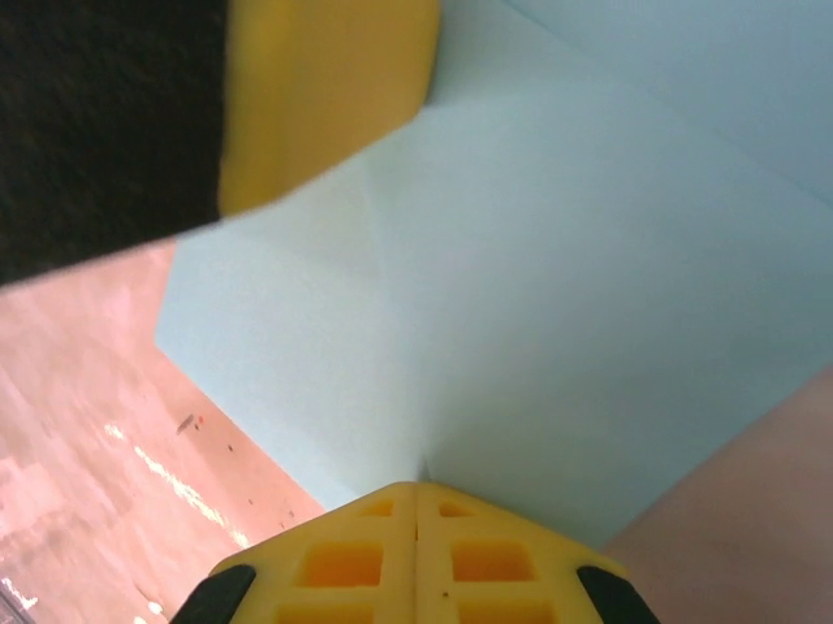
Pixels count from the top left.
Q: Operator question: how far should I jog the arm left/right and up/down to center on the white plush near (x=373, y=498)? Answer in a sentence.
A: The camera can't see the white plush from here.
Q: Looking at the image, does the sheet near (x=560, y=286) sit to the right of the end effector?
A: yes
